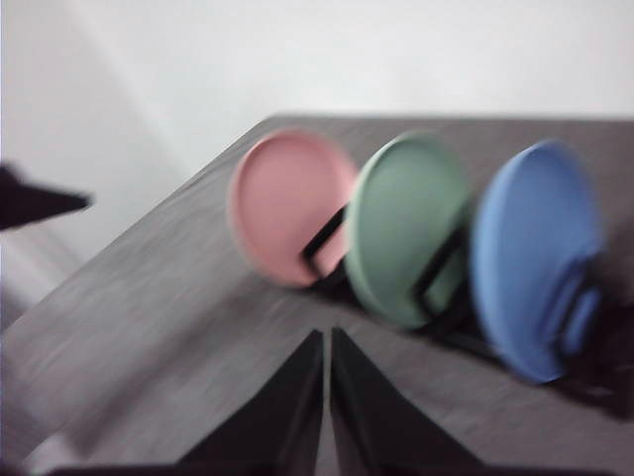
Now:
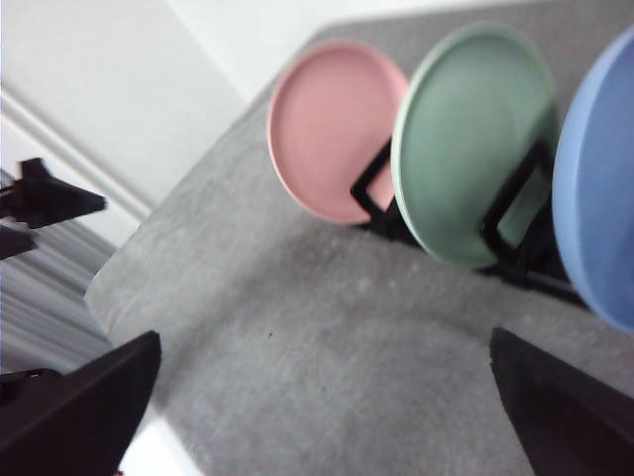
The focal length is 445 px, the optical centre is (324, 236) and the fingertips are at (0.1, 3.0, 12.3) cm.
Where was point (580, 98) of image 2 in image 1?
[493, 193]
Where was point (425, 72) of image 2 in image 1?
[375, 161]
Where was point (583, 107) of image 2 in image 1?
[497, 197]
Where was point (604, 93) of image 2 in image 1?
[510, 191]
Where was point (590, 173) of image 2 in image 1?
[501, 250]
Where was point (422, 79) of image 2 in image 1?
[372, 167]
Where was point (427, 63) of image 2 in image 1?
[377, 155]
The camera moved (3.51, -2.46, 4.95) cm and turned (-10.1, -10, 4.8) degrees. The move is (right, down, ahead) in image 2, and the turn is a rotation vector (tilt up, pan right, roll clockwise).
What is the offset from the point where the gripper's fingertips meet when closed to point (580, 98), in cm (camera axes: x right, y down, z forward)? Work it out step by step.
Same point in image 1: (493, 193)
Lens distortion: small
Without the rotation = (493, 193) rotated by (10.1, 10, -4.8) degrees = (590, 84)
Disparity in y = 84 − 98 = -14 px
Pixels from centre = 84 − 236 = -152 px
Depth = (focal length × move down − pixels from centre × move ahead) / disparity = (445 × (-2.46) − (-152) × 4.95) / (-14) = (-1094.7 − (-752.4)) / (-14) = -342.3 / (-14) = 24.4 cm
Right of the camera ≈ 13.9 cm
Down from the camera ≈ -7.5 cm
From the fingertips = (right, down, depth) − fingertips = (13.9, -7.5, 24.4) − (0.1, 3.0, 12.3) = (13.8, -10.5, 12.1) cm
Between the fingers? no
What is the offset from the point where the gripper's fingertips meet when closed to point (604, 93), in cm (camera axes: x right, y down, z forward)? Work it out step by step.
Same point in image 1: (510, 191)
Lens distortion: small, but there's too little parallax to triangulate reliably
Estimated depth ≈ 24.7 cm
Right of the camera = (x − centre x) × depth / focal length = (604 − 324) × 24.7 / 445 = 15.5 cm
Down from the camera = (y − centre y) × depth / focal length = (93 − 236) × 24.7 / 445 = -7.9 cm
From the fingertips = (right, down, depth) − fingertips = (15.5, -7.9, 24.7) − (0.1, 3.0, 12.3) = (15.4, -10.9, 12.4) cm
Between the fingers? no
